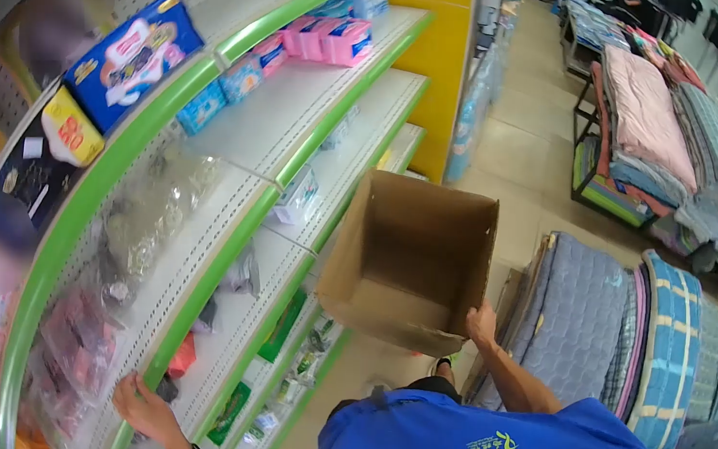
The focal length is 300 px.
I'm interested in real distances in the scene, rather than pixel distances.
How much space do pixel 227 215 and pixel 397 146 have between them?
40.79 inches

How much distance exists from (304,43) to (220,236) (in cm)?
56.5

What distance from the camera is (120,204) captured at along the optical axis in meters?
0.52

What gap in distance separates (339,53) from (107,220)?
693mm

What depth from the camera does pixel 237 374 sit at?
689mm

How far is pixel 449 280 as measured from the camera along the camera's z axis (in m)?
1.28

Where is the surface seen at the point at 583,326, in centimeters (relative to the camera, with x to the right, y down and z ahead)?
(93.7, 44.1, 92.8)

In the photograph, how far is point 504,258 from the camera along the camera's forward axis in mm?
1769

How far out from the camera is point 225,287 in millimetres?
775

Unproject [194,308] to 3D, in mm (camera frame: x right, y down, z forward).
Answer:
(-283, 146, 443)

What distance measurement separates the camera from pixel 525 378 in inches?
16.59

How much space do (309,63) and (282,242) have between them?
530 mm

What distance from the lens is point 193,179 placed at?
0.49 m

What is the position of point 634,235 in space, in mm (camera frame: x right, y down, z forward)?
(2471, 137, 1797)

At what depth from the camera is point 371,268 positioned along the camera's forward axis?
1.44 meters

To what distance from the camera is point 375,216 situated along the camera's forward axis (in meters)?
1.21

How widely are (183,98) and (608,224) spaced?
286.1 cm
